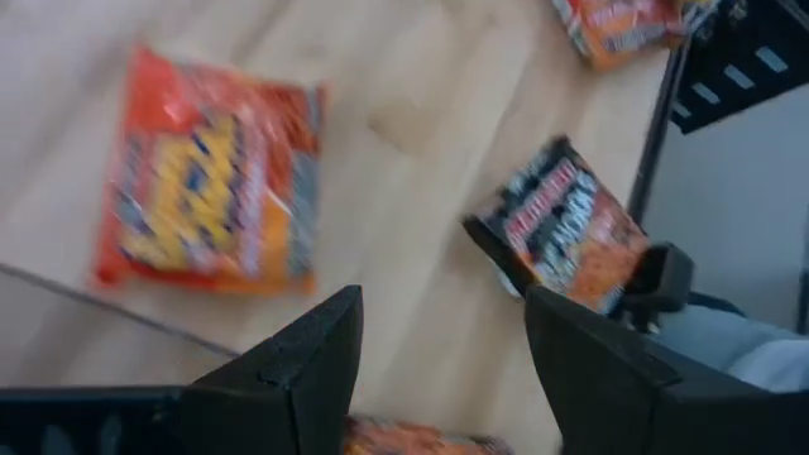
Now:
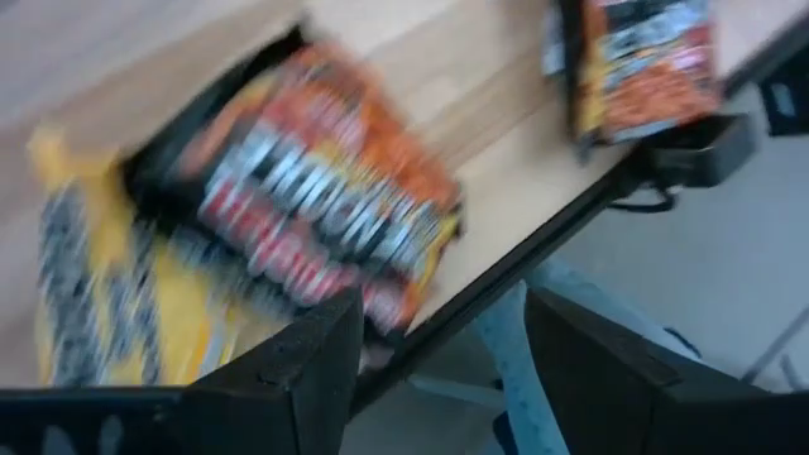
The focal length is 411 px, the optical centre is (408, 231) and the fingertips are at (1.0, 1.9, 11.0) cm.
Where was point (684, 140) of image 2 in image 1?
[638, 284]
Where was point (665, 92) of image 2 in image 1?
[603, 263]
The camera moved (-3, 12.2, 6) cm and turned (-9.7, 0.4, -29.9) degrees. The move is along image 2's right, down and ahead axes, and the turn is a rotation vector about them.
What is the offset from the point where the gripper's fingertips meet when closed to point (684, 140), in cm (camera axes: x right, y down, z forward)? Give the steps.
Same point in image 1: (638, 284)
Lens distortion: small
With the camera's turn undone = (638, 284) rotated by (9.7, -0.4, 29.9) degrees = (590, 320)
Shift in y = 320 − 140 = 180 px
Pixels from centre = 320 − 231 = 89 px
Depth = (focal length × move down − pixels from centre × move ahead) ÷ shift = (411 × 12.2 − 89 × 6) ÷ 180 = (5014.2 − 534) ÷ 180 = 4480.2 ÷ 180 = 24.9 cm
Right of the camera ≈ 17.0 cm
Down from the camera ≈ -5.6 cm
Offset = (right, down, depth) − fingertips = (17.0, -5.6, 24.9) − (1.0, 1.9, 11.0) = (16.0, -7.5, 13.9) cm
Would the fingertips close on that exact spot? no
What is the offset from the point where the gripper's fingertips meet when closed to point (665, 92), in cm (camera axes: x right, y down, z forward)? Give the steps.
Same point in image 1: (603, 263)
Lens distortion: small
With the camera's turn undone = (603, 263) rotated by (9.7, -0.4, 29.9) degrees = (573, 287)
Shift in y = 287 − 92 = 195 px
Pixels from centre = 287 − 231 = 56 px
Depth = (focal length × move down − pixels from centre × move ahead) ÷ shift = (411 × 12.2 − 56 × 6) ÷ 195 = (5014.2 − 336) ÷ 195 = 4678.2 ÷ 195 = 24.0 cm
Right of the camera ≈ 15.3 cm
Down from the camera ≈ -8.2 cm
Offset = (right, down, depth) − fingertips = (15.3, -8.2, 24.0) − (1.0, 1.9, 11.0) = (14.3, -10.1, 13.0) cm
Would the fingertips close on that exact spot? no
